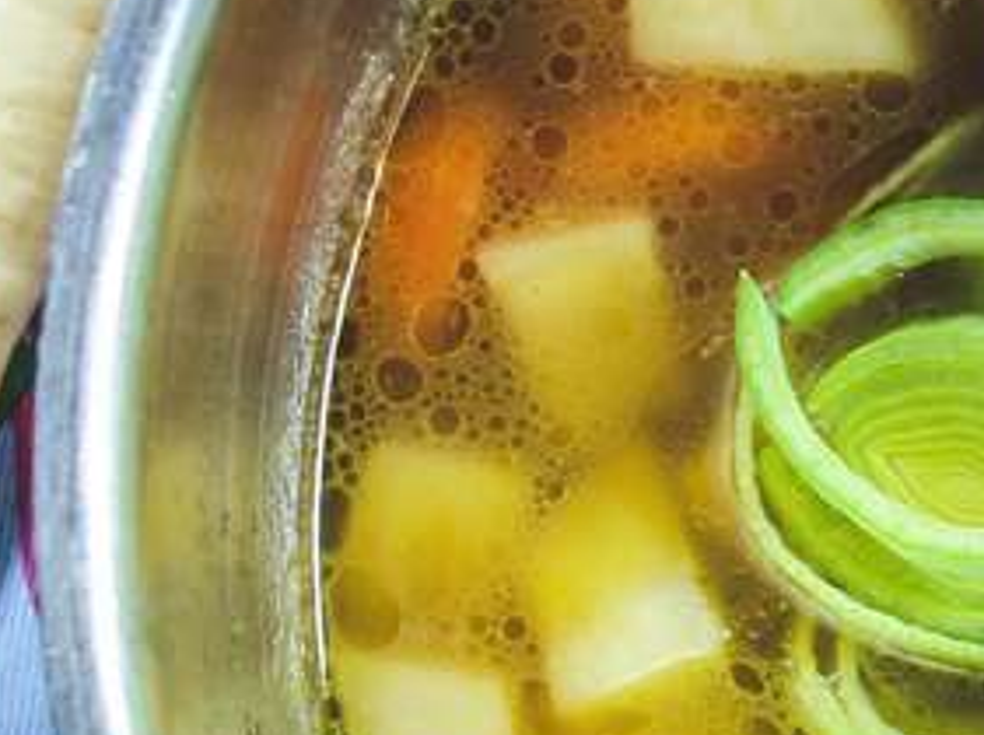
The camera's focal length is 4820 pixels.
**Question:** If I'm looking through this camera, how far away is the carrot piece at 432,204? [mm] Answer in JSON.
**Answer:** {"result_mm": 409}

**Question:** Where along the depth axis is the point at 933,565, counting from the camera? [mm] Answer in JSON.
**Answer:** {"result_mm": 388}

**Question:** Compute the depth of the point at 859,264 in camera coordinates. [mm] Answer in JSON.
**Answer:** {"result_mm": 395}

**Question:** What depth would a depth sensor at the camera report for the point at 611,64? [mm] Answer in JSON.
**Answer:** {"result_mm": 405}

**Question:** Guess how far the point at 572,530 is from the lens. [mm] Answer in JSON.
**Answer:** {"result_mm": 403}

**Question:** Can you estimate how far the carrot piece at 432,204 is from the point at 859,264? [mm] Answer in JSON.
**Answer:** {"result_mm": 40}

